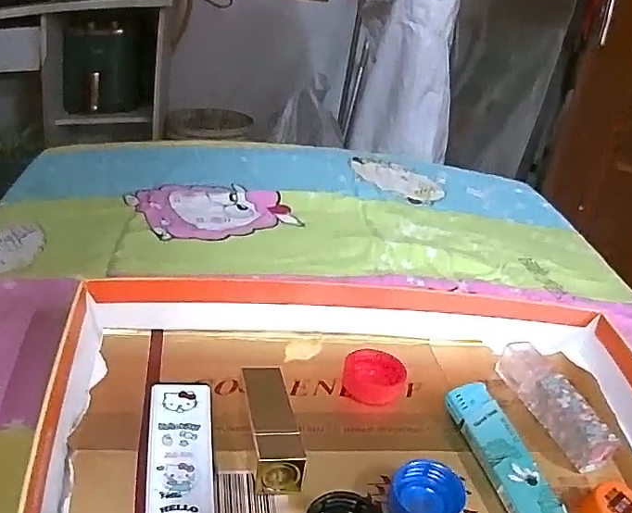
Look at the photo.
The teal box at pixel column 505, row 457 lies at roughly 22.4cm from the camera.
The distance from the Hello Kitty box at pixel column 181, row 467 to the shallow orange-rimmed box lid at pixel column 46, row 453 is 5.2cm.
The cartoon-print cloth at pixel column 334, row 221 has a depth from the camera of 43.7cm.
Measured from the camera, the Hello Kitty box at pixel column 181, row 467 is 19.4cm away.
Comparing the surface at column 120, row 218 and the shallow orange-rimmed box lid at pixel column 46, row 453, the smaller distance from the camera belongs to the shallow orange-rimmed box lid at pixel column 46, row 453.
